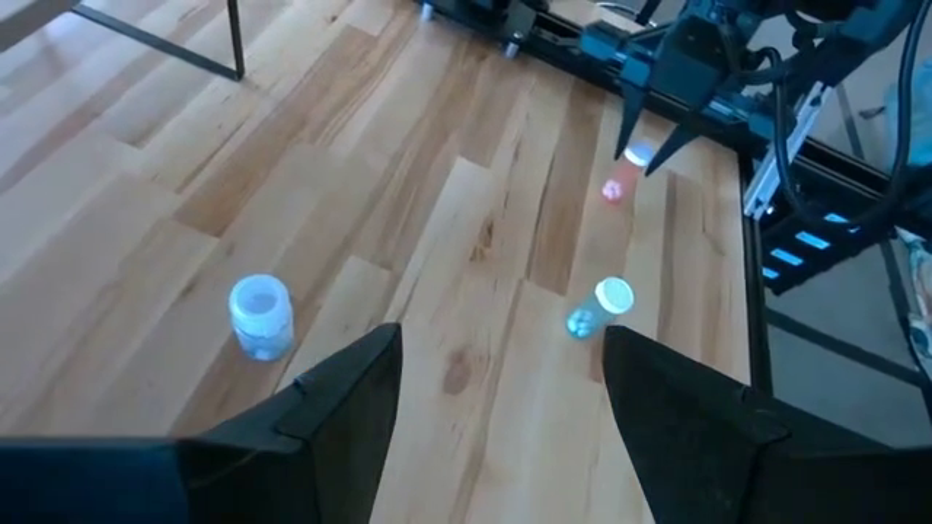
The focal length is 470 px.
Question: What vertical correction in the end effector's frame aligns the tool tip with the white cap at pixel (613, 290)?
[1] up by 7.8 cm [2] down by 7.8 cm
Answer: [2] down by 7.8 cm

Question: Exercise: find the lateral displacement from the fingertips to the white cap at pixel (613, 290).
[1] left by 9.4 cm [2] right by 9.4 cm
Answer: [2] right by 9.4 cm

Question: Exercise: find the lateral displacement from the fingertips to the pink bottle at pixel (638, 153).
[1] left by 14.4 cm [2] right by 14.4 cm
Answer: [2] right by 14.4 cm

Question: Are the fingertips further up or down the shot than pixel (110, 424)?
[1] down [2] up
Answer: [2] up

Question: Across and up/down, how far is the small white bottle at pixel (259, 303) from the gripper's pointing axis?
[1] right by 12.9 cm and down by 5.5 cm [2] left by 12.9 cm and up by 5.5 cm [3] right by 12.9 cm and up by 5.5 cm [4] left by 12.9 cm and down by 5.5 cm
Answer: [4] left by 12.9 cm and down by 5.5 cm

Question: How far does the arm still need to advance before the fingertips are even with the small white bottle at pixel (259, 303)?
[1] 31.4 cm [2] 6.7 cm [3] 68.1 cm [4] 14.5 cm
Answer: [4] 14.5 cm

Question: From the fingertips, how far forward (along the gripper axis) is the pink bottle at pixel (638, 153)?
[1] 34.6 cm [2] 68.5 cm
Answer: [1] 34.6 cm

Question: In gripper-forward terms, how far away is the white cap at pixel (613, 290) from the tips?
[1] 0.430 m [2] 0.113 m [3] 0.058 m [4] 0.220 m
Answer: [4] 0.220 m

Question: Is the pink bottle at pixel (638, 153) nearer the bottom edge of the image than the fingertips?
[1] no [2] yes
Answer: [1] no

